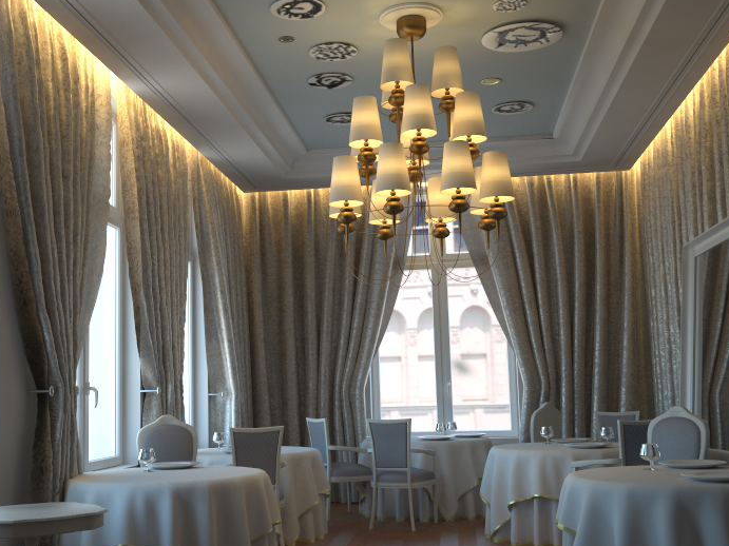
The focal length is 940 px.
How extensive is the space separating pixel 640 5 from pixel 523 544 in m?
4.63

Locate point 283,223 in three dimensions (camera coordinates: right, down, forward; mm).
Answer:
(-1074, -648, 12311)

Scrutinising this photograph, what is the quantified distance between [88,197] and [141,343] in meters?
1.70

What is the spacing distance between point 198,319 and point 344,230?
14.0 feet

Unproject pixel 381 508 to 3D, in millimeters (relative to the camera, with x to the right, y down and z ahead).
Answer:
(177, 2519, 10023)

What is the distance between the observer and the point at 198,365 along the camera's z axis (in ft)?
36.2

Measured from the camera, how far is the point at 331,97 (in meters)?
9.38

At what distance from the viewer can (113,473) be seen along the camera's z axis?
6.65 metres

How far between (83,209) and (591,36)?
437 centimetres

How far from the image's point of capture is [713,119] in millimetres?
8418

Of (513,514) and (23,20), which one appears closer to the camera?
(23,20)

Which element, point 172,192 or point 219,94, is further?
point 172,192

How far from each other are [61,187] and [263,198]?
598 centimetres

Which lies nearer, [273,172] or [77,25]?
[77,25]

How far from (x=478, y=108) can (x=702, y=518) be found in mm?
3282

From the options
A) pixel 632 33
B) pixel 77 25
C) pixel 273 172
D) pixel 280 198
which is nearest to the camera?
pixel 77 25

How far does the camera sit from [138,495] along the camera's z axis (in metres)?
5.93

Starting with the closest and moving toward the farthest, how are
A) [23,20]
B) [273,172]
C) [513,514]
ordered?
[23,20], [513,514], [273,172]

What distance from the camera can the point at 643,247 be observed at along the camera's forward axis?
11895 mm

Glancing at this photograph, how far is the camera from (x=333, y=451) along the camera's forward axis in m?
11.9

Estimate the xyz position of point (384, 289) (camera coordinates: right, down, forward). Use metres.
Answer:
(0.25, 0.21, 11.98)

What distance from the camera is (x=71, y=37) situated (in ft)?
23.5

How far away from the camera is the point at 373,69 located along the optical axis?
28.2 ft
